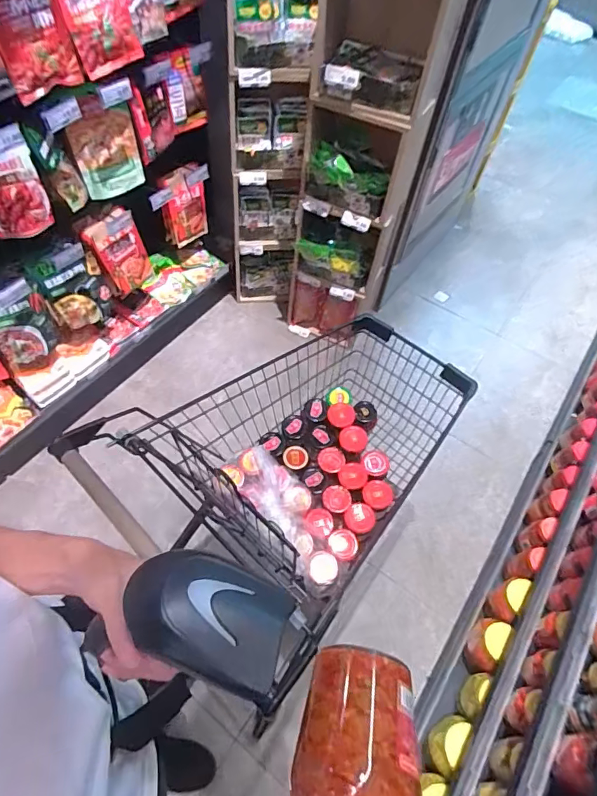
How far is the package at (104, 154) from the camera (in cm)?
132.0
